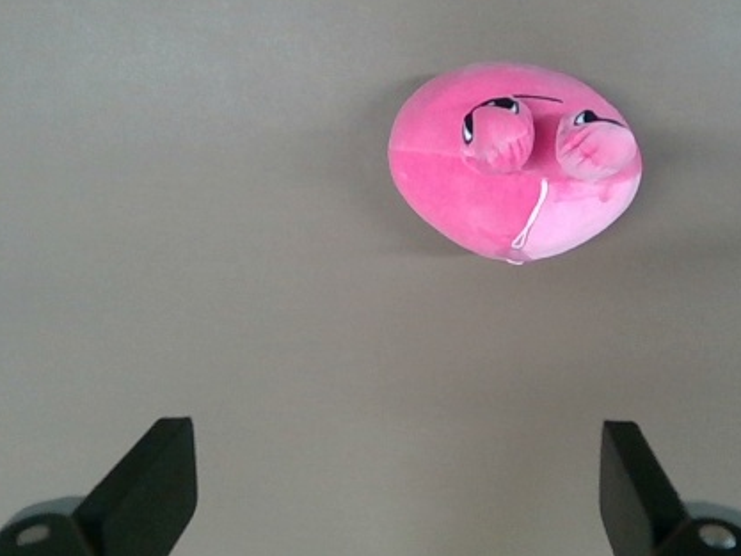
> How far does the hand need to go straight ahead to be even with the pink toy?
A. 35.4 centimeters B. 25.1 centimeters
B
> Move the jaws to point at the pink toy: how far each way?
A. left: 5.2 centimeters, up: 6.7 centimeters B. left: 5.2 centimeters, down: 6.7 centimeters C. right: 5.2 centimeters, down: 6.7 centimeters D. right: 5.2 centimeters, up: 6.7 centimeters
D
